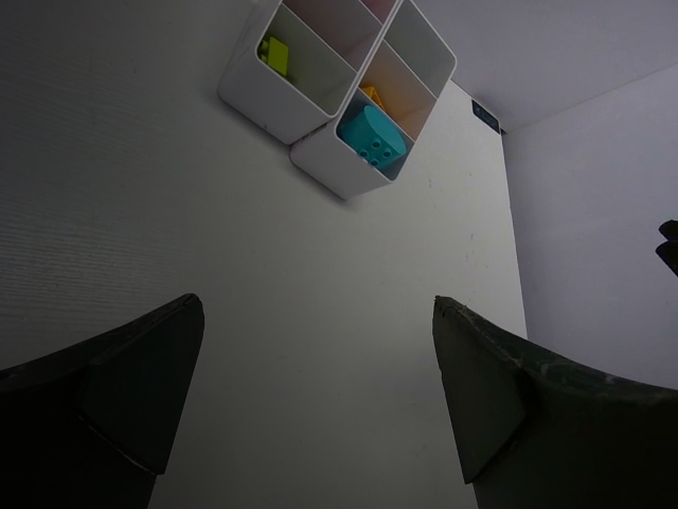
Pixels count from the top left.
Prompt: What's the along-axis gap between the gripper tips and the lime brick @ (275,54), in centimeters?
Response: 28.2

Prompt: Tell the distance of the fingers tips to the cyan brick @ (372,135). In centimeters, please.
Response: 28.1

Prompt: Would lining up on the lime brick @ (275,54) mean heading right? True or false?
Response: false

